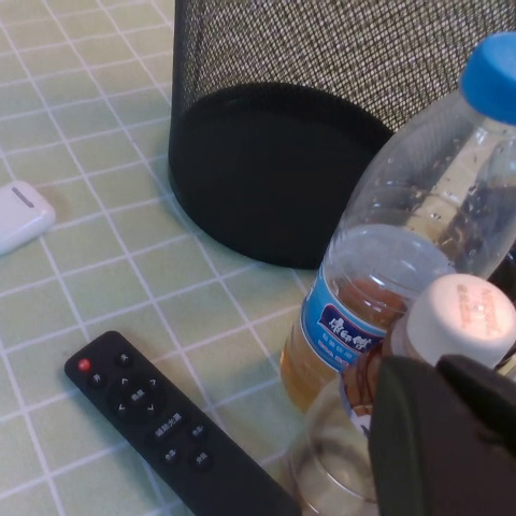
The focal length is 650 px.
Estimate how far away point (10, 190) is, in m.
0.43
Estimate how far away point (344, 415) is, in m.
0.27
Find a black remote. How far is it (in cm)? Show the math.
Pixel: (216, 478)
Endpoints: (153, 468), (205, 415)
Apparent span = sqrt((205 - 153)^2 + (468 - 415)^2) = 74 px
Real span: about 3.8 cm
Distance from the camera = focal length * real span / apparent span = 650 * 3.8 / 74 = 33.4 cm
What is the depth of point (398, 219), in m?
0.25
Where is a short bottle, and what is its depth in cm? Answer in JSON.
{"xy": [461, 316], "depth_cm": 21.3}
